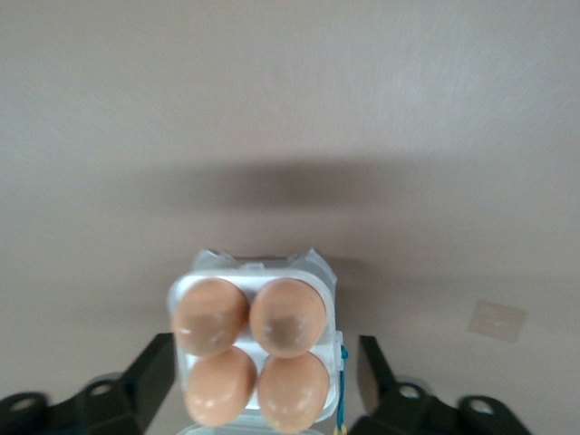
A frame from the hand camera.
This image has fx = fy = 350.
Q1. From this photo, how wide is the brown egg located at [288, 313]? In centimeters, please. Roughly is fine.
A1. 4 centimeters

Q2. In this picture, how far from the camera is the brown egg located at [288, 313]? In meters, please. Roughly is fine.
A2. 0.18 meters

